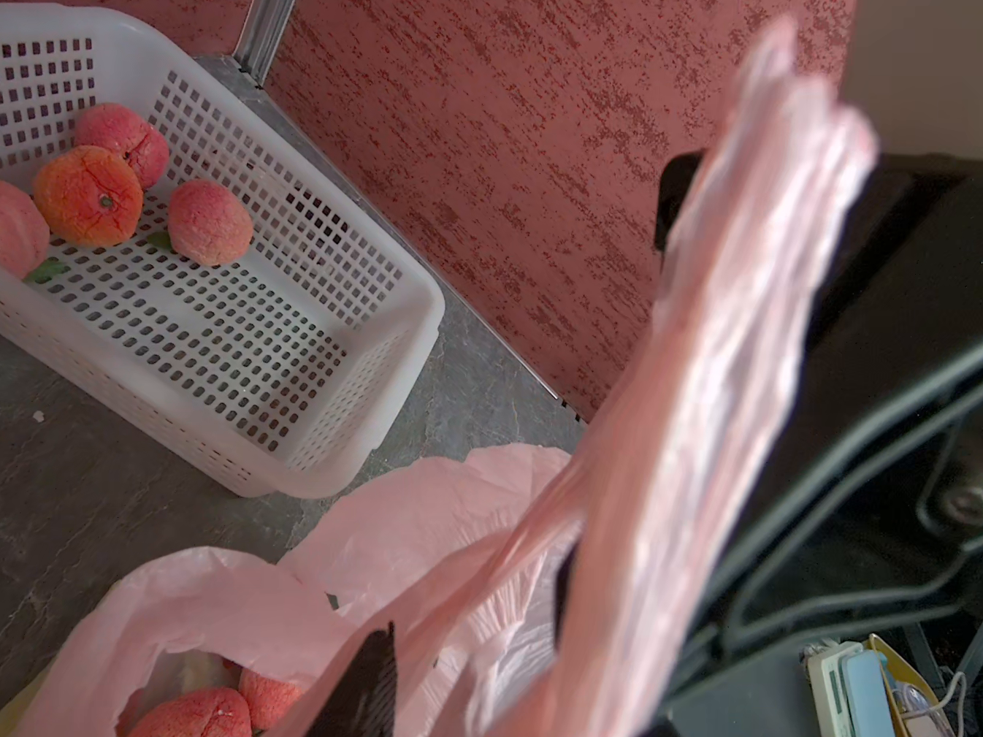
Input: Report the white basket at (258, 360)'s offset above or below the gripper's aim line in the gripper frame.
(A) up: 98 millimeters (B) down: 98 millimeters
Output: (B)
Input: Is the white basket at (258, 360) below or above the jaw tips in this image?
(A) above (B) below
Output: (A)
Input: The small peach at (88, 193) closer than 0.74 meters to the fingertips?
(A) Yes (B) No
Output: (A)
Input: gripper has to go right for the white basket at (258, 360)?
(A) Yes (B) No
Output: (B)
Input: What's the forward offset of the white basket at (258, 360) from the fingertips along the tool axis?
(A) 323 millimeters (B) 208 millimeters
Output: (A)
